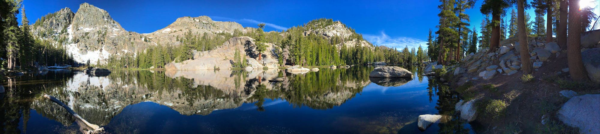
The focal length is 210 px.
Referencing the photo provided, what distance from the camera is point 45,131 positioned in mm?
7391

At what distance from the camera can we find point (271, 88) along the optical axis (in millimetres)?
18859

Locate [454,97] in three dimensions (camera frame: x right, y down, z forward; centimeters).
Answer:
(914, 182, 1250)

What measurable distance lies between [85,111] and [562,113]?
18479 mm

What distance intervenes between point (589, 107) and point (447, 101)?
6.43m

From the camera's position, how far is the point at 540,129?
5.39m

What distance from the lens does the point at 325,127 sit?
7.81 metres

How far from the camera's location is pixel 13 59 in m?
42.4

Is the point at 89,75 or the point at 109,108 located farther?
the point at 89,75

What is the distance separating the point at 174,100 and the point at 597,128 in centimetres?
1721

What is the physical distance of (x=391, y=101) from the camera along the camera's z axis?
1259cm

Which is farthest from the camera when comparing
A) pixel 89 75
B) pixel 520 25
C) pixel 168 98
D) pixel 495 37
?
pixel 89 75

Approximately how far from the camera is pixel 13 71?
1473 inches

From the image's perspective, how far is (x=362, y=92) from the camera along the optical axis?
16.4 metres

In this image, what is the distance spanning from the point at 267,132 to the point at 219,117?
9.75 ft

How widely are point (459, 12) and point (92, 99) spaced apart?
43.6 metres

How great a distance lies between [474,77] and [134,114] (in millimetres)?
20163

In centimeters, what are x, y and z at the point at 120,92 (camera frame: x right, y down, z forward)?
(-1459, 206, 1714)

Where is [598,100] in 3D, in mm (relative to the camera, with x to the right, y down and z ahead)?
(7695, 864, 5438)

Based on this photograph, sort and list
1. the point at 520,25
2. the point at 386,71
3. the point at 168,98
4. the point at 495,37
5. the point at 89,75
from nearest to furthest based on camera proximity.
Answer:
the point at 520,25 < the point at 168,98 < the point at 495,37 < the point at 386,71 < the point at 89,75

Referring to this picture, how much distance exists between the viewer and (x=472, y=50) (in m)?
50.2

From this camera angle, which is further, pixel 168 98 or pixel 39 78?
pixel 39 78
